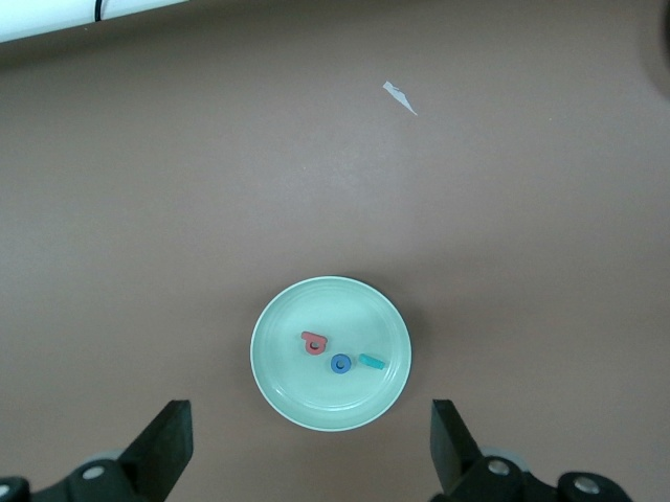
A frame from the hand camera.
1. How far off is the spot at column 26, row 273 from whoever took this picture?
roughly 52.6cm
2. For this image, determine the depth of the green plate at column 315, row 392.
roughly 52.5cm
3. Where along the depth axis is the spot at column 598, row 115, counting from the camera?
roughly 48.5cm
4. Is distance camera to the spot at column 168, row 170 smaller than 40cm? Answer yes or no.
no
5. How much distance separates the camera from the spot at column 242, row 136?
roughly 50.0cm
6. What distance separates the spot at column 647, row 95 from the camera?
roughly 48.1cm
